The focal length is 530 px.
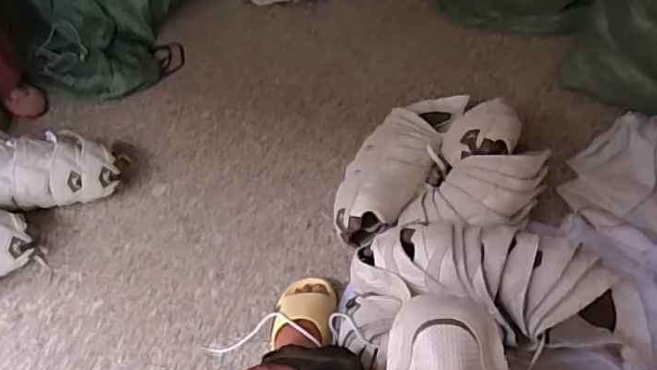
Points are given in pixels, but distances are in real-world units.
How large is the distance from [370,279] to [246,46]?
35.17 inches

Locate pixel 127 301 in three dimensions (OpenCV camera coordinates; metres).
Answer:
(-0.378, 0.219, 1.005)

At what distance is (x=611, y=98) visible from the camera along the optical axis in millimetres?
1141

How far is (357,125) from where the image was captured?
125.6cm

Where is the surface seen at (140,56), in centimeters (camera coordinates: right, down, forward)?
(-51.0, -34.8, 143.7)

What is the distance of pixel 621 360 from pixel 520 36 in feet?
2.984

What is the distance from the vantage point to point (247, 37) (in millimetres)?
1515

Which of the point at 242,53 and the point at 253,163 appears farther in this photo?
the point at 242,53

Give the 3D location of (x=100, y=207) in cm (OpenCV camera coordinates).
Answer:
(-49.7, 4.8, 116.1)

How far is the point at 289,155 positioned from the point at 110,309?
48.9 cm

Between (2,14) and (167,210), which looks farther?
(2,14)

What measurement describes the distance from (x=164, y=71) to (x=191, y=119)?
215 millimetres

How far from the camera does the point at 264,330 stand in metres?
0.919

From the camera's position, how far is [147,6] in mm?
1496

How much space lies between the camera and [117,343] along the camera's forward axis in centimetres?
95.5

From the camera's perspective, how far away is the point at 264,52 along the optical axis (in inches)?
57.66

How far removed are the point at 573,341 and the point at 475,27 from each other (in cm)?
95.8

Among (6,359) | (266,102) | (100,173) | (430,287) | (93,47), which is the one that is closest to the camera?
(430,287)

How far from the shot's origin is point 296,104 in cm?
131.8

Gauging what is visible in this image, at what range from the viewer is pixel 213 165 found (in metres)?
1.215

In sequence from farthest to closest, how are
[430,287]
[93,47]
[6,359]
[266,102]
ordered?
[93,47]
[266,102]
[6,359]
[430,287]

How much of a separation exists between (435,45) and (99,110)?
90.2 cm
